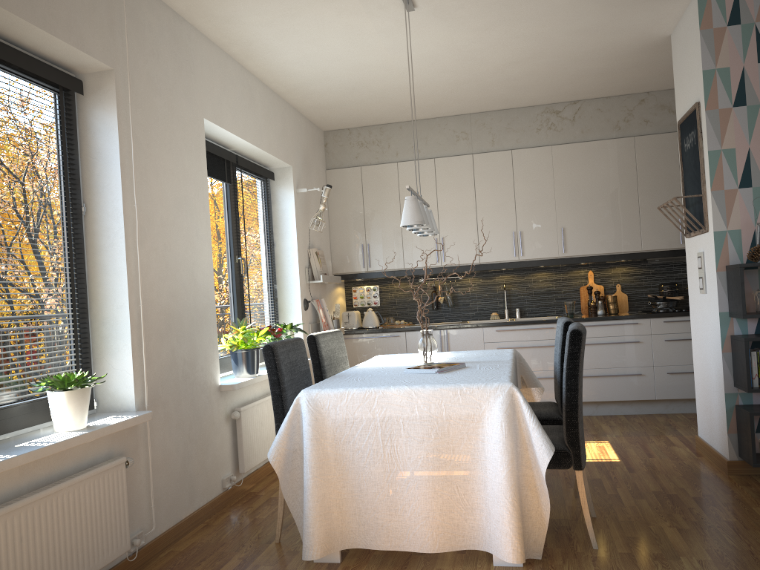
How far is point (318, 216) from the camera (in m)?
5.40
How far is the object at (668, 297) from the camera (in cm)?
586.8
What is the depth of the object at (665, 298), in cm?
585.9
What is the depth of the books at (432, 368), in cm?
332.3
